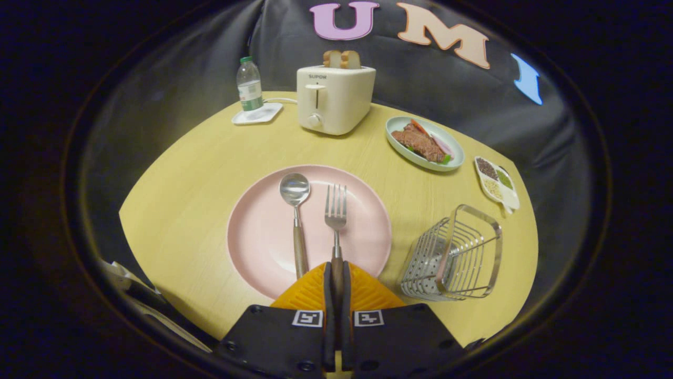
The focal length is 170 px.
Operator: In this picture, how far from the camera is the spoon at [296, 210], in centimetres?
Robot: 22.4
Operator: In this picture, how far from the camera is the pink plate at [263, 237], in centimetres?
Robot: 20.1
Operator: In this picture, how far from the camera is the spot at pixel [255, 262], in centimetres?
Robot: 17.6
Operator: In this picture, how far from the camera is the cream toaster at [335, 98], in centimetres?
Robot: 26.5
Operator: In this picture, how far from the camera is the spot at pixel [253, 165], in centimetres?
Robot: 29.1
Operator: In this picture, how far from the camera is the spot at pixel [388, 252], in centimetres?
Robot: 18.0
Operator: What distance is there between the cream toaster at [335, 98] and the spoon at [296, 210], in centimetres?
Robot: 23.4
